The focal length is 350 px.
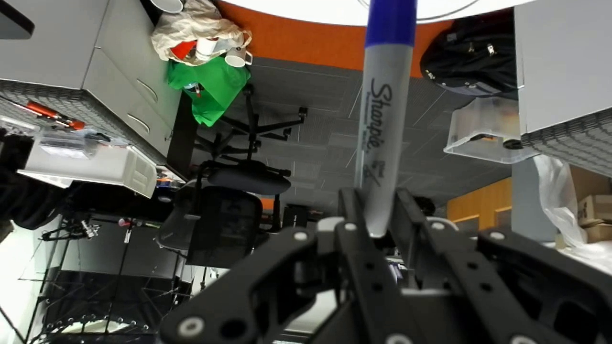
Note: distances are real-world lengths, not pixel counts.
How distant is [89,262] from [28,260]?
0.55m

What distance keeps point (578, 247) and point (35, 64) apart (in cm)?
244.4

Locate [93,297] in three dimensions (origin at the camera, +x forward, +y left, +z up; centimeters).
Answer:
(401.4, 245.9, -143.2)

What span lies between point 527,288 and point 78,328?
5.05 meters

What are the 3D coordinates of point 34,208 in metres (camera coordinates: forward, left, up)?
(2.777, 2.169, -0.284)

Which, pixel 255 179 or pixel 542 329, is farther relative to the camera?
pixel 255 179

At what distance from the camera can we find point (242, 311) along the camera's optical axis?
0.09 m

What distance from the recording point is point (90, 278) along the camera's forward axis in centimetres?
400.2

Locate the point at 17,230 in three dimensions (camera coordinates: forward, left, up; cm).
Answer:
(359.2, 297.2, -58.7)

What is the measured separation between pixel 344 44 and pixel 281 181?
0.98 metres

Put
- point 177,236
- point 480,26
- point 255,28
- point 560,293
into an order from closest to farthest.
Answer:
point 560,293 → point 480,26 → point 255,28 → point 177,236

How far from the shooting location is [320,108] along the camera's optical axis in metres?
2.34

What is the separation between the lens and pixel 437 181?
372.7 cm

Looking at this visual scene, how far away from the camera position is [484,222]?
3584mm

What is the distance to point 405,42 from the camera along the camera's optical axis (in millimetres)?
142

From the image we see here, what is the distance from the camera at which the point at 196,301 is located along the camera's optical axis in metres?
0.09

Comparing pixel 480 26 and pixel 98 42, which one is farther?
pixel 480 26

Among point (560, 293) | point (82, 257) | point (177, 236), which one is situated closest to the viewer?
point (560, 293)

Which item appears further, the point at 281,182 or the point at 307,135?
the point at 307,135

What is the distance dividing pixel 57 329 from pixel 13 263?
2.914 feet

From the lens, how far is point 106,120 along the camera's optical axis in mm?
1275

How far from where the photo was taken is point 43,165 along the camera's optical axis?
1.47 m

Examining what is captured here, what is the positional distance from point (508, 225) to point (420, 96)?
1.99m
